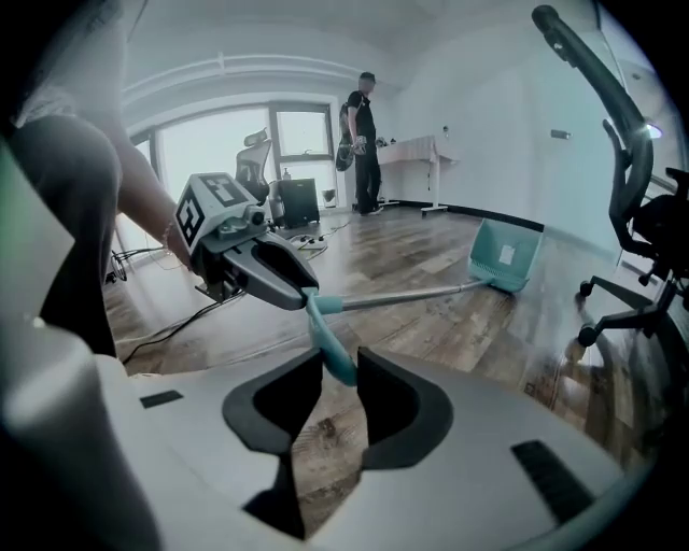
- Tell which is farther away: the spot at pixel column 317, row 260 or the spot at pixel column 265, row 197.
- the spot at pixel column 265, row 197
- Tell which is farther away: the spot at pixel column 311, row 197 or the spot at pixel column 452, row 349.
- the spot at pixel column 311, row 197
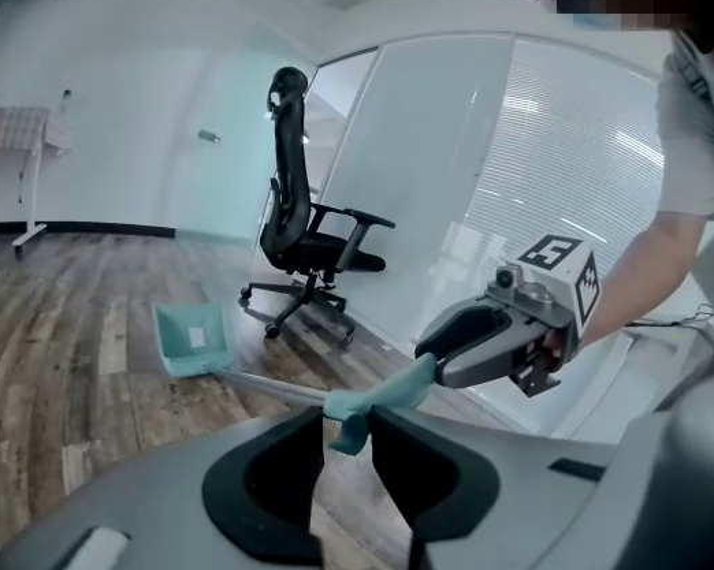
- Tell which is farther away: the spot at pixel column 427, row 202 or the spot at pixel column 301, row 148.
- the spot at pixel column 427, row 202
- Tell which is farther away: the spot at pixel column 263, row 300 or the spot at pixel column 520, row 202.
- the spot at pixel column 263, row 300
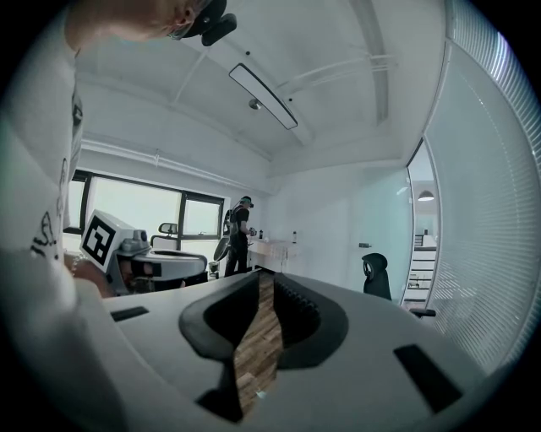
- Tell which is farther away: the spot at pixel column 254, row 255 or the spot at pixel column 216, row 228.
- the spot at pixel column 254, row 255
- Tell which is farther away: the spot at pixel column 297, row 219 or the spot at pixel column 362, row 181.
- the spot at pixel column 297, row 219
